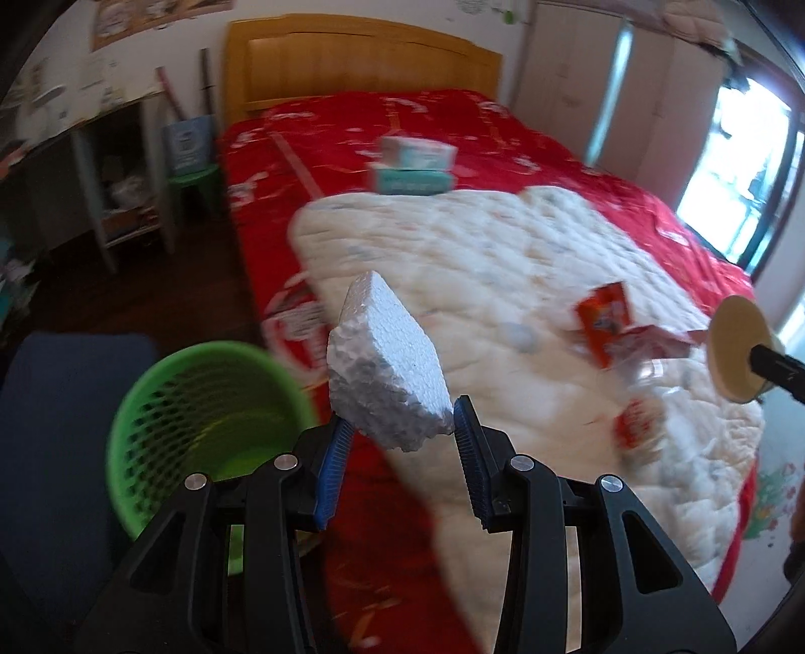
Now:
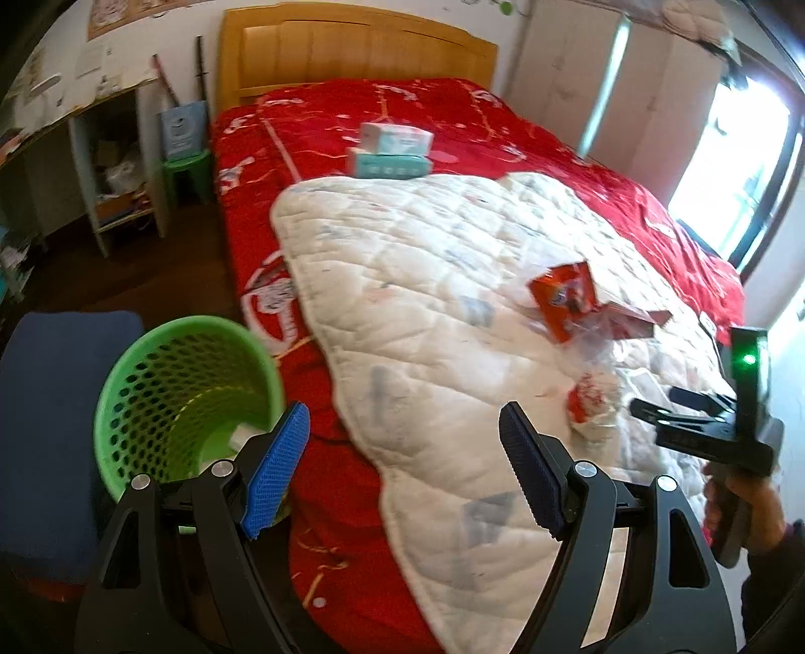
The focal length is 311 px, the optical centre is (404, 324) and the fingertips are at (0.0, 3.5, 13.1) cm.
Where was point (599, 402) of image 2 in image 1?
[648, 427]
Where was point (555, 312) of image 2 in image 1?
[598, 336]
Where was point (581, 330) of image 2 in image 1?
[620, 351]
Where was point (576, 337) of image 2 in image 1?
[616, 360]
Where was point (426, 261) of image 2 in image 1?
[466, 285]
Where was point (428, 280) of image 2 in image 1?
[471, 306]
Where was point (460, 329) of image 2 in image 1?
[509, 358]
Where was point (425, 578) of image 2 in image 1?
[485, 612]
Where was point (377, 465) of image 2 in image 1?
[430, 504]
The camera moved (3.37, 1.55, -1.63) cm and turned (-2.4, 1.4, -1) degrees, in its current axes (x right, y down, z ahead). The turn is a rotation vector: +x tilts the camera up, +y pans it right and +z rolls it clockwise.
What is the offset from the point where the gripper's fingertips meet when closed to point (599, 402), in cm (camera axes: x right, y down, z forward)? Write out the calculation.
Match in image 1: (648, 427)
Lens distortion: too large to triangulate
Depth: about 20.3 cm
Right of the camera: about 15.2 cm
Down from the camera: about 6.1 cm
From the fingertips = (right, down, depth) - fingertips = (15.2, 6.1, 20.3) - (0.0, 3.5, 13.1) = (15.2, 2.6, 7.2) cm
Between the fingers? no
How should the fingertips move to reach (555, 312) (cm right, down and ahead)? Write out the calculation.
Match in image 1: (598, 336)
Lens distortion: too large to triangulate
Depth: about 29.3 cm
Right of the camera: about 15.5 cm
Down from the camera: about -1.2 cm
From the fingertips = (right, down, depth) - fingertips = (15.5, -1.2, 29.3) - (0.0, 3.5, 13.1) = (15.5, -4.7, 16.2) cm
Between the fingers? no
